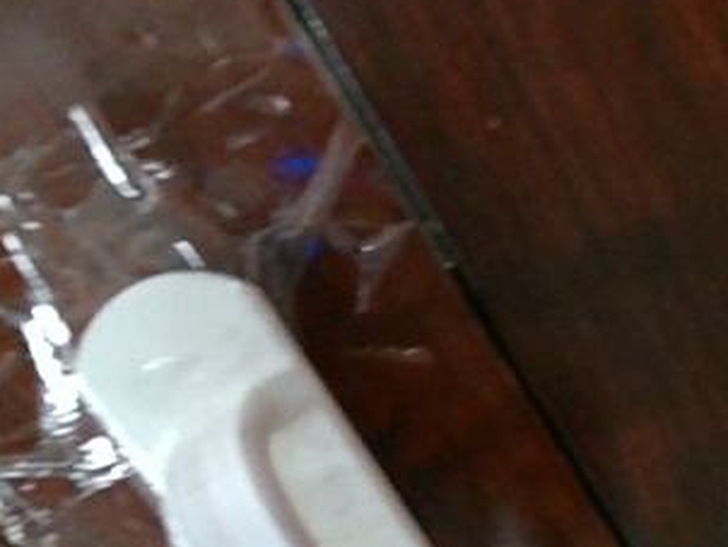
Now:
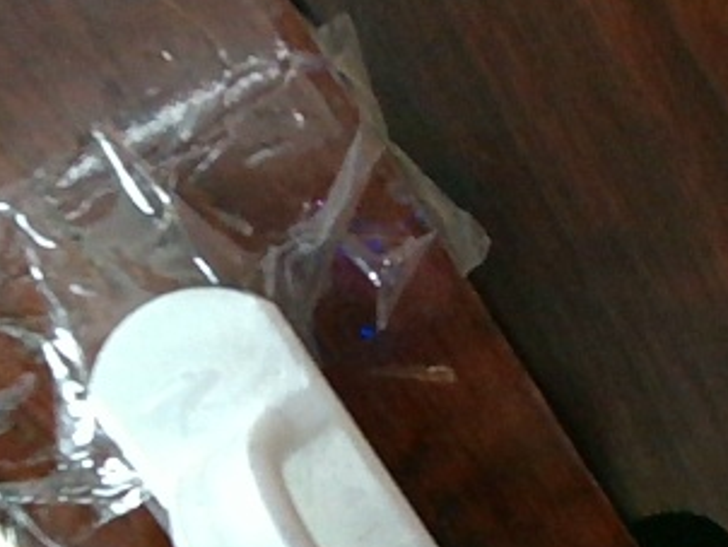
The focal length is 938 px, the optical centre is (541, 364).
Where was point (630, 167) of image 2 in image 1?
[680, 143]
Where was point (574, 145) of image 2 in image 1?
[610, 113]
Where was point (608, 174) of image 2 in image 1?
[652, 152]
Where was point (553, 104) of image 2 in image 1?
[584, 57]
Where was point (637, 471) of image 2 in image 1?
[670, 524]
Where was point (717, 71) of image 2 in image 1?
out of view
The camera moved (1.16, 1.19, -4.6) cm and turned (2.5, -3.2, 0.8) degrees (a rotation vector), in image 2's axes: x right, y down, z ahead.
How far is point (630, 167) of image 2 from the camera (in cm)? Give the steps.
Match in image 1: (680, 143)
Lens distortion: small
Corrected for the turn = (680, 143) rotated by (-2.5, 3.2, -0.8) degrees = (730, 182)
Disparity in x = 730 - 630 = 100 px
Pixels from centre = 730 - 541 = 189 px
Depth = (focal length · move right - pixels from centre · move ahead) / disparity = (938 · 1.16 - 189 · (-4.6)) / 100 = (1088.08 - (-869.4)) / 100 = 1957.48 / 100 = 19.6 cm
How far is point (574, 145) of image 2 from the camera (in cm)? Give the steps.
Match in image 1: (610, 113)
Lens distortion: small
Corrected for the turn = (610, 113) rotated by (-2.5, 3.2, -0.8) degrees = (659, 154)
Disparity in x = 659 - 574 = 85 px
Pixels from centre = 659 - 541 = 118 px
Depth = (focal length · move right - pixels from centre · move ahead) / disparity = (938 · 1.16 - 118 · (-4.6)) / 85 = (1088.08 - (-542.8)) / 85 = 1630.88 / 85 = 19.2 cm
